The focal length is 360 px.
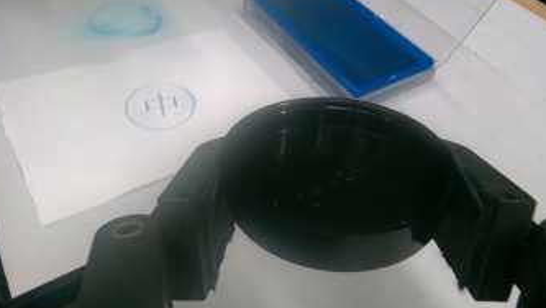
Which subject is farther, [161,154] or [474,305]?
[161,154]

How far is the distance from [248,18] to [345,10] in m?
0.08

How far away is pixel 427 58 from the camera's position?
10.14 inches

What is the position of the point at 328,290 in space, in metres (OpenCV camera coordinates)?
(0.025, 0.062, 0.160)

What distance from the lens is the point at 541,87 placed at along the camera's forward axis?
0.930 feet

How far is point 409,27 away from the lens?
315 millimetres

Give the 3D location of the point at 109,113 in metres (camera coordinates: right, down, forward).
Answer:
(-0.093, -0.023, 0.210)

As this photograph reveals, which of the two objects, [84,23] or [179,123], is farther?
[84,23]

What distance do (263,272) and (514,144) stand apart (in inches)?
7.71

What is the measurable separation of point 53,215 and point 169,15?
174 millimetres

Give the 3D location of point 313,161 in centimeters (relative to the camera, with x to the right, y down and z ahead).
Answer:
(1.0, 0.2, 8.9)

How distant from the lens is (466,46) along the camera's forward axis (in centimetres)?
30.8

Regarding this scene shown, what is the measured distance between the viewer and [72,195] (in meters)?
0.18

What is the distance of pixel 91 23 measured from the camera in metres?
0.26

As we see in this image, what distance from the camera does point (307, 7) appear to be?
0.934ft

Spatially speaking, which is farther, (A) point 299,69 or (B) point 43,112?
(A) point 299,69

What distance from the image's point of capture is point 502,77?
0.935 feet

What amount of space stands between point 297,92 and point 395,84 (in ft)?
0.23

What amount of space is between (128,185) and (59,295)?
124 mm

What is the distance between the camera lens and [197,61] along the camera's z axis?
249 millimetres

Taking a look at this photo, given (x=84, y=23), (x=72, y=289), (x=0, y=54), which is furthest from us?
(x=84, y=23)

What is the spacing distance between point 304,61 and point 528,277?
0.21m

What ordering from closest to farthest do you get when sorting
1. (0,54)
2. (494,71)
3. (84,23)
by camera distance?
(0,54)
(84,23)
(494,71)
